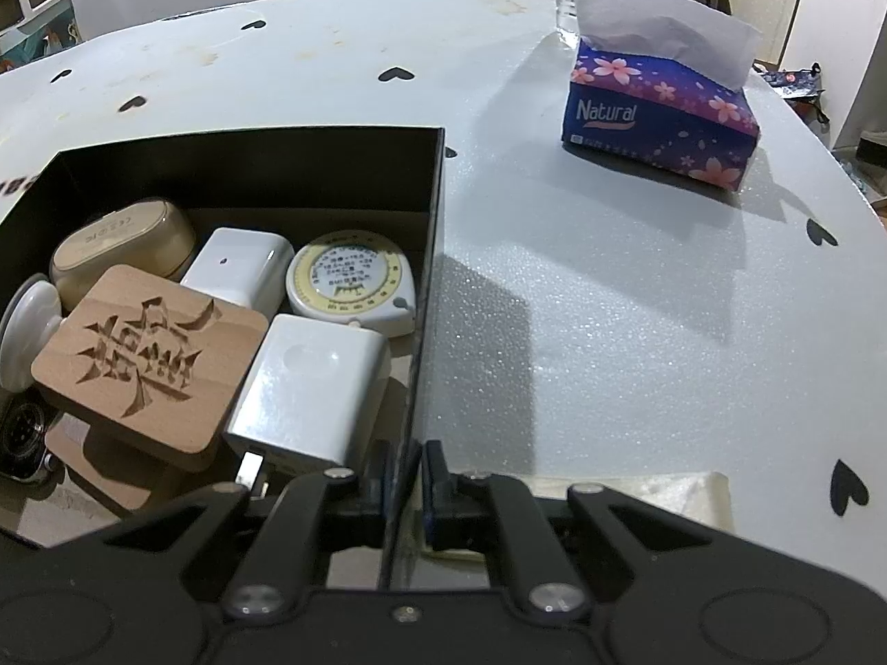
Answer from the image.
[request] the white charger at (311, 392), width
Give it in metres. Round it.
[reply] 0.05 m.
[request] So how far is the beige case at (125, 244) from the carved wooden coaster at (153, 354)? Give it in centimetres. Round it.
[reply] 7 cm.
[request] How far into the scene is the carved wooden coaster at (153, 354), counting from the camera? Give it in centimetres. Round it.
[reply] 16 cm.
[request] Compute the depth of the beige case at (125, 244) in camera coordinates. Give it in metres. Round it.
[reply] 0.20 m.
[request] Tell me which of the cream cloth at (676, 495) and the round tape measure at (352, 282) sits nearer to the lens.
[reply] The cream cloth.
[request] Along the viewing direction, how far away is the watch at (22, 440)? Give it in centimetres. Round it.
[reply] 17 cm.
